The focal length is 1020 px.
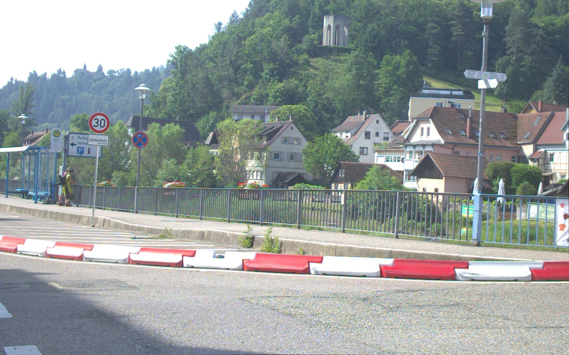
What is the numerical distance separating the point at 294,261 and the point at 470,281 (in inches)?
97.3

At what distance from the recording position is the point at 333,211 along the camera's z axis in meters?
21.8

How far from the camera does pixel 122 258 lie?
51.3 ft

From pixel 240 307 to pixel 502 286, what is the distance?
417cm

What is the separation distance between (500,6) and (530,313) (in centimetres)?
832

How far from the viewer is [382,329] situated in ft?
29.5

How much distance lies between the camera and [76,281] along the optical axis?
12.7m

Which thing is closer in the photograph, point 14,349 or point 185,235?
point 14,349

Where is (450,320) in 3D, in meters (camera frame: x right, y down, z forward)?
(1.60, 1.39, 9.71)

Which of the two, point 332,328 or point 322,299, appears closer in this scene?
point 332,328

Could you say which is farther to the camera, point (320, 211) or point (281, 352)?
point (320, 211)

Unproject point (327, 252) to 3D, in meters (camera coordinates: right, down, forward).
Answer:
(0.75, 1.31, 16.91)

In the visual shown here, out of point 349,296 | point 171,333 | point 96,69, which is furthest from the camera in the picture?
point 96,69

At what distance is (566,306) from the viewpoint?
35.7 ft

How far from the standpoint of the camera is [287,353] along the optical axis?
25.6ft

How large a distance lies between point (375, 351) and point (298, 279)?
18.0 feet

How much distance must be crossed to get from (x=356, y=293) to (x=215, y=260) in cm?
355

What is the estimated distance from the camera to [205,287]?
40.1 ft

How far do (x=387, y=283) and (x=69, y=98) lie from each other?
55.8 ft

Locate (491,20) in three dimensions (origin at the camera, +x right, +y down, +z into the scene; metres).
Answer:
(3.48, -2.53, 16.88)

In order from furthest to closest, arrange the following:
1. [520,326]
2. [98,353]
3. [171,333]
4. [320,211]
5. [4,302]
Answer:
[320,211], [4,302], [520,326], [171,333], [98,353]

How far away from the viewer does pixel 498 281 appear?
44.5ft

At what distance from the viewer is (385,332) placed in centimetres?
892
